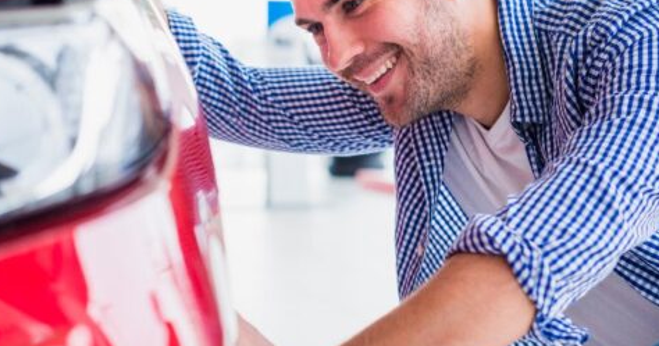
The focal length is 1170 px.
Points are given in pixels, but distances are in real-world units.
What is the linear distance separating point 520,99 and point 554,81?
0.05m

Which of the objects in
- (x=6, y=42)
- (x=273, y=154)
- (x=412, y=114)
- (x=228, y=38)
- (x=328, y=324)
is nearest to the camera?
(x=6, y=42)

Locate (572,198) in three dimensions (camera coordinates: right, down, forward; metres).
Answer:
(0.23, 0.02, 1.12)

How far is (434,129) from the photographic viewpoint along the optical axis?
1.61 metres

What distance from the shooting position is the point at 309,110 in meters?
1.72

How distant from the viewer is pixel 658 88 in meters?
1.22

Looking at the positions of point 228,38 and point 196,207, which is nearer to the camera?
point 196,207

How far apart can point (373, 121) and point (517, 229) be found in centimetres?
68

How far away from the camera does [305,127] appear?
1.73 meters

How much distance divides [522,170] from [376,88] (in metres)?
0.23

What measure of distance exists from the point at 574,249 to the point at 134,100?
596 millimetres

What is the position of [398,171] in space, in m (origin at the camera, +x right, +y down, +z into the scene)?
(0.10, 0.00, 1.64)

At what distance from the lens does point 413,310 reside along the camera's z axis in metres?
1.11

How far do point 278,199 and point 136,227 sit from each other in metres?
5.56

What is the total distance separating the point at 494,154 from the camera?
5.27ft

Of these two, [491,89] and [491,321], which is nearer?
[491,321]

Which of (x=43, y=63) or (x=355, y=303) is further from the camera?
(x=355, y=303)

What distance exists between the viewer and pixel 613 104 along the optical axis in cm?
122

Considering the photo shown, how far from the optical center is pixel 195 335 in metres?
0.59

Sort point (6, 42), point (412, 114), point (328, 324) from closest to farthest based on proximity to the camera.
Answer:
1. point (6, 42)
2. point (412, 114)
3. point (328, 324)

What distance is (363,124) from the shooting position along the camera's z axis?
1.75m

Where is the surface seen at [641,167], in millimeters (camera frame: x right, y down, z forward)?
(304, -6, 1156)

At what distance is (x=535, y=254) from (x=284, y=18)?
5.83 m
